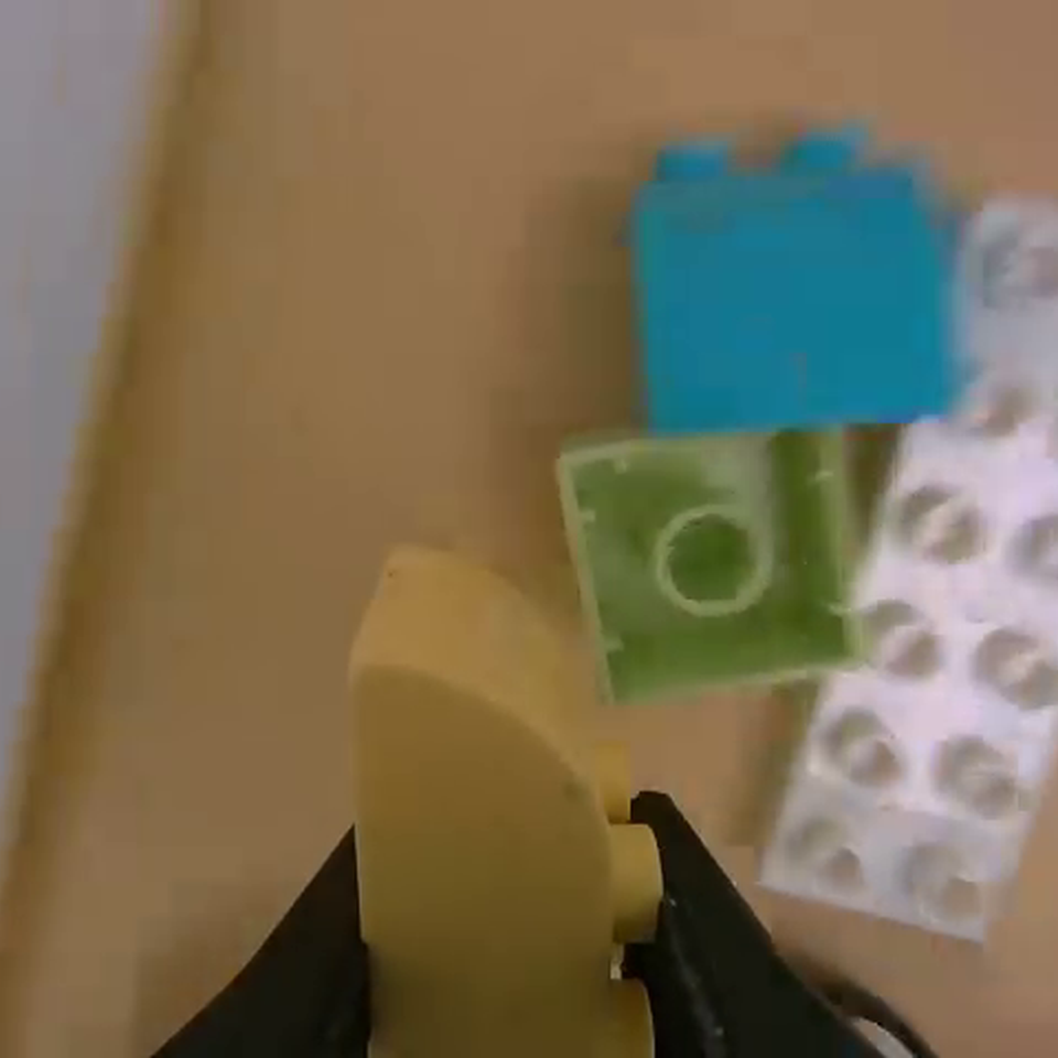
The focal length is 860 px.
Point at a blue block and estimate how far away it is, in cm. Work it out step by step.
Pixel: (790, 281)
Endpoints: (638, 290), (948, 270)
Size in the image = sqrt((948 - 638)**2 + (290 - 270)**2) = 311 px
Actual size ~ 3.2 cm
Depth = focal length * actual size / size in the image = 860 * 3.2 / 311 = 8.8 cm
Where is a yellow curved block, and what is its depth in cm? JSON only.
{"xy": [501, 882], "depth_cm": 7.0}
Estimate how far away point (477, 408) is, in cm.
12.6
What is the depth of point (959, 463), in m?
0.109
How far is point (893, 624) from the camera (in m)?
0.115
